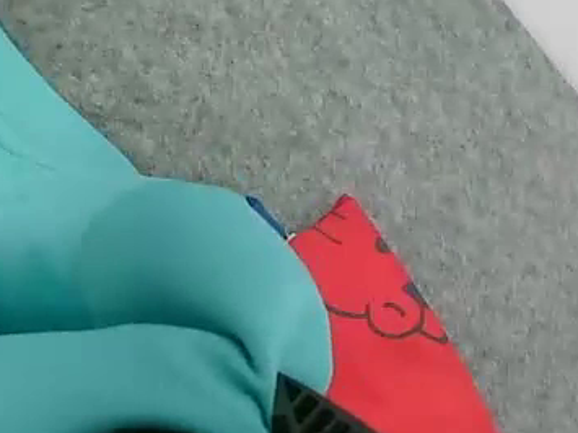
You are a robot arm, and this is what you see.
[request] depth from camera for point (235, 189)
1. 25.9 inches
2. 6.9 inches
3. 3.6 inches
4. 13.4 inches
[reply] 4. 13.4 inches
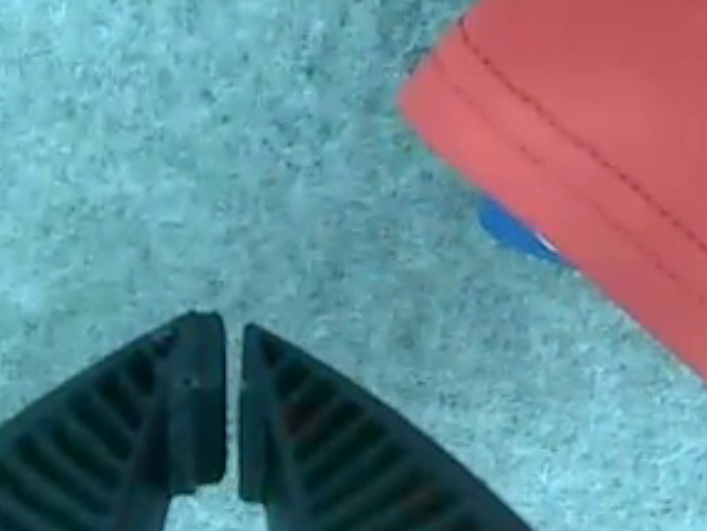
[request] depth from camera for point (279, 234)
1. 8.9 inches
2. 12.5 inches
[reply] 1. 8.9 inches
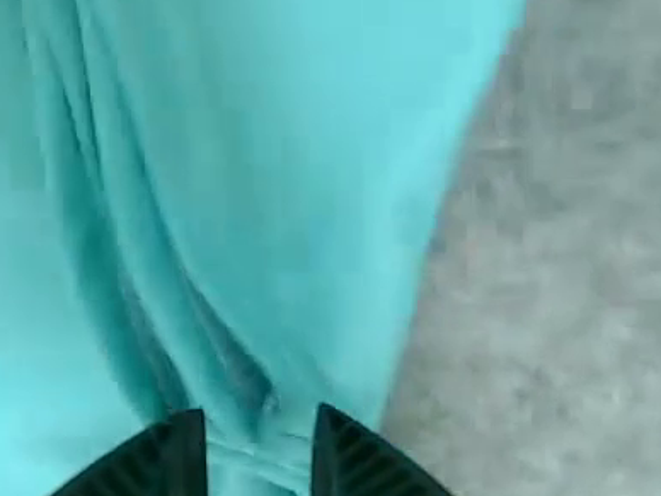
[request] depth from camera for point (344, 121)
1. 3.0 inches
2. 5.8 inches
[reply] 2. 5.8 inches
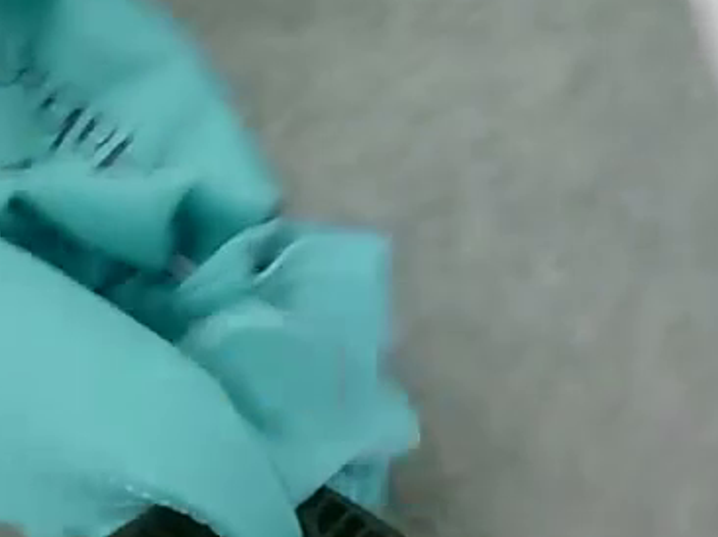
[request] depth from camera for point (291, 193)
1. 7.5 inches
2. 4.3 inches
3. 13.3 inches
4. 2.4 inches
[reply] 3. 13.3 inches
